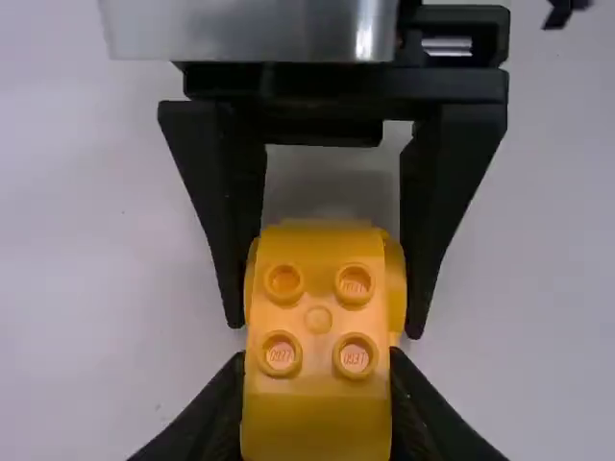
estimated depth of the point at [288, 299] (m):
0.086
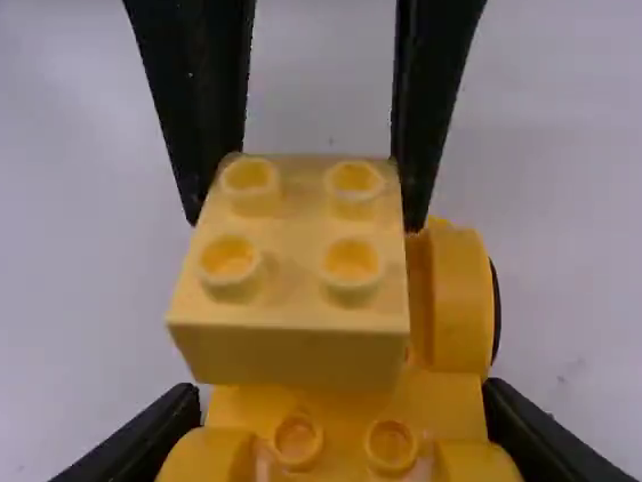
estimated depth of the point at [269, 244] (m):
0.068
